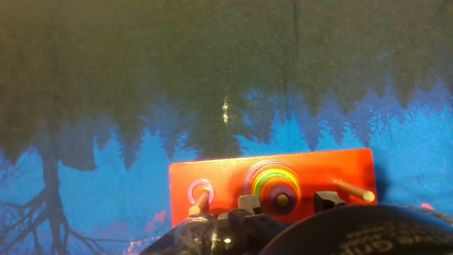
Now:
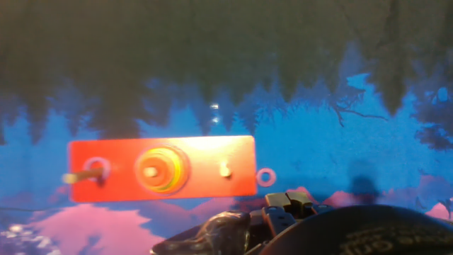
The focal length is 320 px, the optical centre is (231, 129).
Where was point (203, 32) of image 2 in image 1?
[305, 35]
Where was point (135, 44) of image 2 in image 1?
[231, 54]
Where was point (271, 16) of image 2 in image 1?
[380, 13]
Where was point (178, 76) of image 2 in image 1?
[280, 85]
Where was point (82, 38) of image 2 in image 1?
[174, 50]
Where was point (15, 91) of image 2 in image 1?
[104, 110]
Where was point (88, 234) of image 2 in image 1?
out of view
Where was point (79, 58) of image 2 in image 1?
[172, 72]
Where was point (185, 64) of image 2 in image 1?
[287, 72]
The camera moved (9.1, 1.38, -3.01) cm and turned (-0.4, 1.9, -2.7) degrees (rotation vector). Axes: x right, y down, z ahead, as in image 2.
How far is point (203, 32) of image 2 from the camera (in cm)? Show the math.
Match in image 1: (305, 35)
Lens distortion: small
With the camera's turn undone = (305, 35) rotated by (0.4, -1.9, 2.7) degrees = (298, 37)
Disparity in x = 298 - 203 = 95 px
Pixels from centre = 298 - 231 = 67 px
Depth = (focal length * move right - pixels from centre * move ahead) / disparity = (320 * 9.1 - 67 * (-3.01)) / 95 = (2912 - (-201.67)) / 95 = 3113.67 / 95 = 32.8 cm
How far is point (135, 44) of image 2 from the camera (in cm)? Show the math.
Match in image 1: (231, 54)
Lens distortion: small
With the camera's turn undone = (231, 54) rotated by (0.4, -1.9, 2.7) degrees = (224, 51)
Disparity in x = 224 - 135 = 89 px
Pixels from centre = 224 - 231 = -7 px
Depth = (focal length * move right - pixels from centre * move ahead) / disparity = (320 * 9.1 - (-7) * (-3.01)) / 89 = (2912 - 21.07) / 89 = 2890.93 / 89 = 32.5 cm
